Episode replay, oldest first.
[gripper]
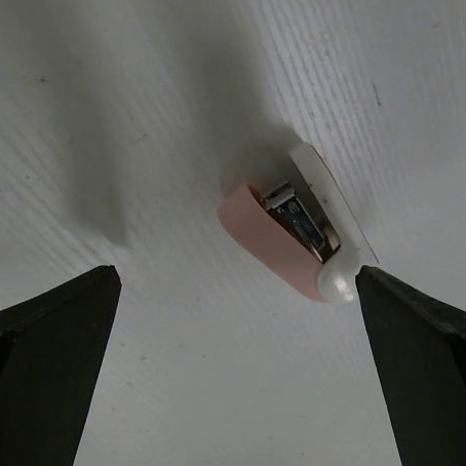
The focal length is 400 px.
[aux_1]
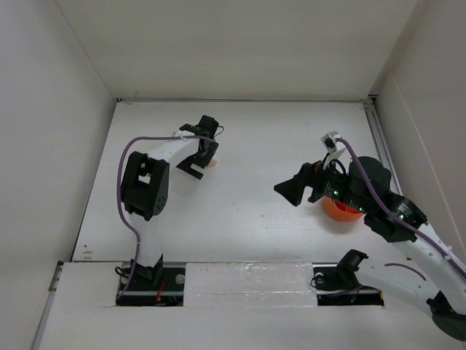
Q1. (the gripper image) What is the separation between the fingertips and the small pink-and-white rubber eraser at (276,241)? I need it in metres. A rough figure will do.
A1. 0.02

